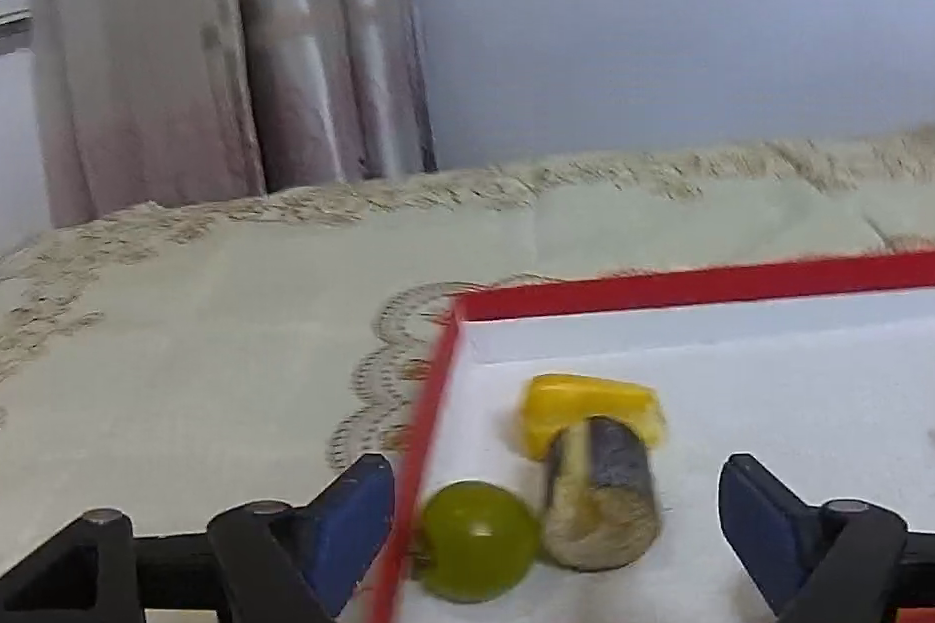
The green round fruit at (478,533): how wide?
Answer:
3.3 cm
depth from camera for the green round fruit at (478,533)
Answer:
19.1 cm
